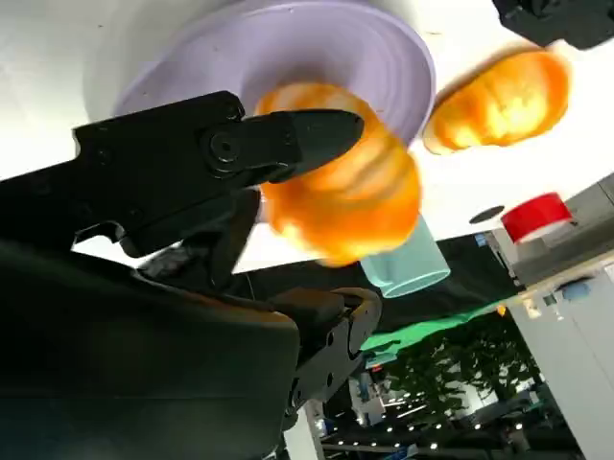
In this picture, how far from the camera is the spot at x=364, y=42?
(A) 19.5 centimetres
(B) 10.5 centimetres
(A) 19.5 centimetres
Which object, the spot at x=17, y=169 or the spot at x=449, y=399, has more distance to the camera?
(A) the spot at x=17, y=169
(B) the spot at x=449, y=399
(B) the spot at x=449, y=399
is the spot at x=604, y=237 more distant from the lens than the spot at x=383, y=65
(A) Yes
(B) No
(A) Yes
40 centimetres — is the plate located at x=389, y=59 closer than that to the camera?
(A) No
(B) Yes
(B) Yes
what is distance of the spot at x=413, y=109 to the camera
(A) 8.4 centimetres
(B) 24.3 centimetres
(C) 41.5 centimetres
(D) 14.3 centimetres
(B) 24.3 centimetres
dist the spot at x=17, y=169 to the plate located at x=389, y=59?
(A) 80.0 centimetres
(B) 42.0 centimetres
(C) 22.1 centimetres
(C) 22.1 centimetres
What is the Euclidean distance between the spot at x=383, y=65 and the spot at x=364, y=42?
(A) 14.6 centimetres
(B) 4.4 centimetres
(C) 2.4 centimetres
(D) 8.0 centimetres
(C) 2.4 centimetres
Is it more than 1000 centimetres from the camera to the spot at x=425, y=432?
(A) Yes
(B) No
(B) No
